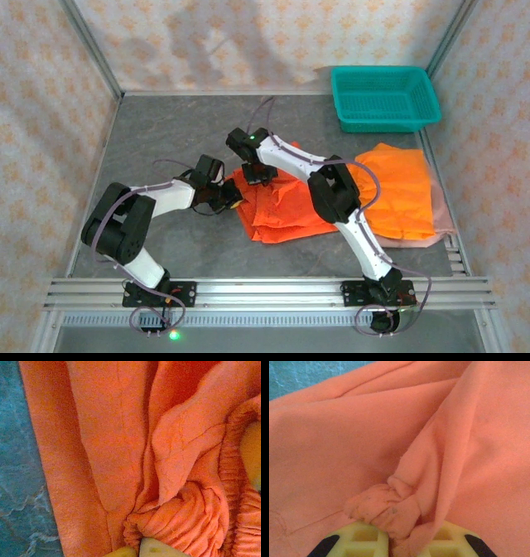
**Find the depth of the surface at (194, 528). [mm]**
That's 89 millimetres.

**Range to the surface at (252, 494), in mm?**
I'd say 92 millimetres.

**Pick the nearer of the ribbed waistband at (248, 526) and the orange shorts at (128, 420).**
The orange shorts are nearer.

**Tell me the distance between the camera and the surface at (125, 450). [mm]**
The depth is 78 millimetres.

**Please tell me the depth of the surface at (204, 457) as seen from the camera. [mm]**
Depth: 93 millimetres.

**distance camera the surface at (182, 527)
[mm]**
Looks like 87 millimetres.

**Give an estimate of the distance between the orange shorts at (128, 420) and the ribbed waistband at (248, 526). [mm]**
Straight line: 73 millimetres.

**Distance of the surface at (107, 361) from the lens, in mm?**
Somewhere near 65 millimetres.

